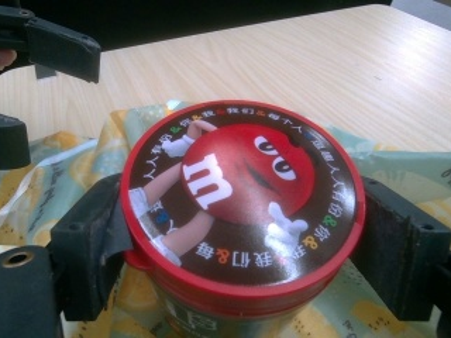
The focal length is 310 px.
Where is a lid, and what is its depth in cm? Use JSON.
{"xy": [240, 190], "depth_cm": 6.7}
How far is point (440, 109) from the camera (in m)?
0.306
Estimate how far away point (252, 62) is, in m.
0.364
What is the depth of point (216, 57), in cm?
37.2
